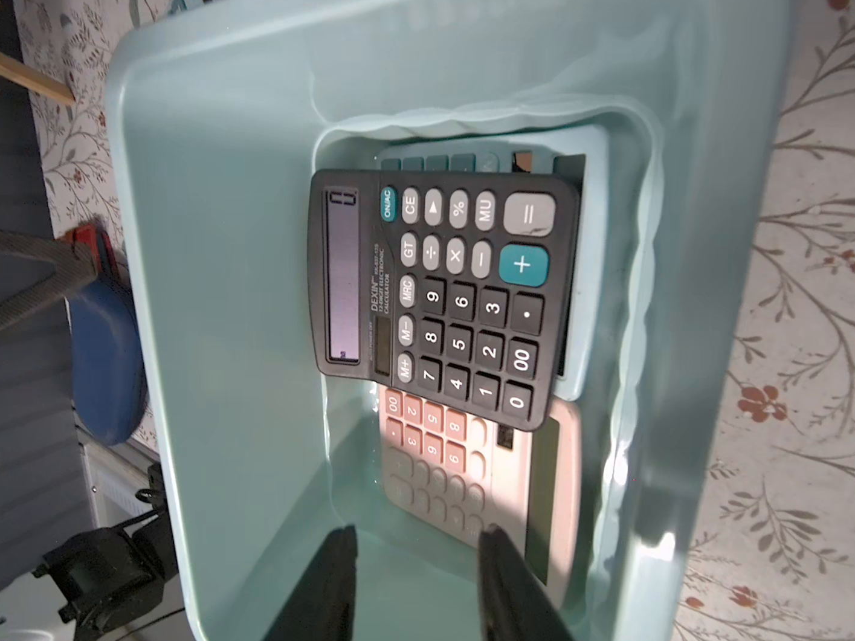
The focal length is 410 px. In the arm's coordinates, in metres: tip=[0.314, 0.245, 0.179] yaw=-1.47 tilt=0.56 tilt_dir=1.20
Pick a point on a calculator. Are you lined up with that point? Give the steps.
Calculator: at (440, 254)
Going straight down, the gripper lands at: (544, 378)
Offset right in the picture ≈ -0.057 m
Offset up in the picture ≈ 0.054 m
Picture right, in the arm's axes = (cos(yaw), sin(yaw)) = (cos(-1.47), sin(-1.47)) = (0.101, -0.995)
Picture up, in the arm's axes = (-sin(yaw), cos(yaw)) = (0.995, 0.101)
Move = offset right × picture right + offset up × picture up = -0.057 × (0.101, -0.995) + 0.054 × (0.995, 0.101) = (0.048, 0.062) m
Target = tip + move = (0.314, 0.245) + (0.048, 0.062) = (0.362, 0.307) m
Distance to move = √(0.048² + 0.062²) = 0.078 m
Lined up (within 0.02 m)? 0.078 ≥ 0.02, so no
